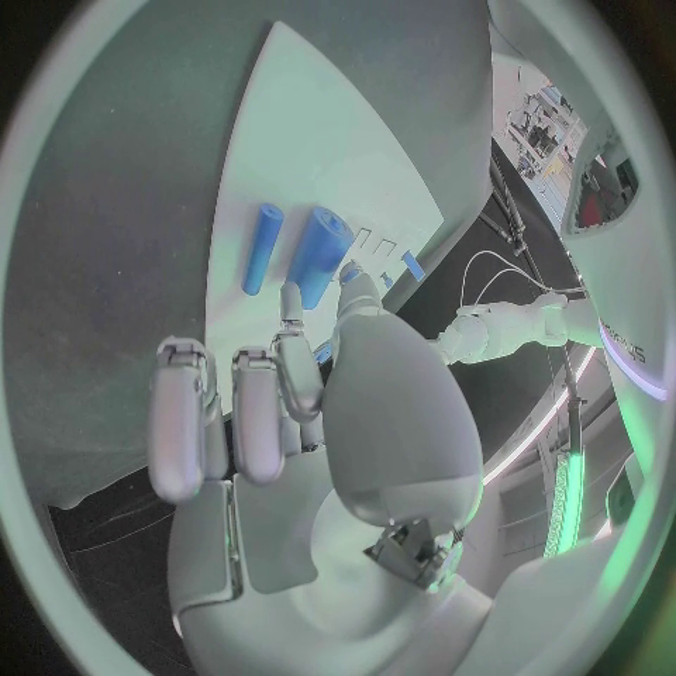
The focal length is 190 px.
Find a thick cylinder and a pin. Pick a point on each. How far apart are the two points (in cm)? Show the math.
Thick cylinder: pixel (320, 252), depth: about 11.9 cm
Pin: pixel (264, 247), depth: about 10.3 cm
Difference across the image: about 3.2 cm
Depth difference = 11.9 - 10.3 = 1.6 cm
Total distance = sqrt(difference across the image^2 + depth difference^2) = sqrt(3.2^2 + 1.6^2) = 3.6 cm
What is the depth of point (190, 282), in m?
0.102
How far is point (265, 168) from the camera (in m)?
0.080
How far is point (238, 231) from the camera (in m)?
0.097
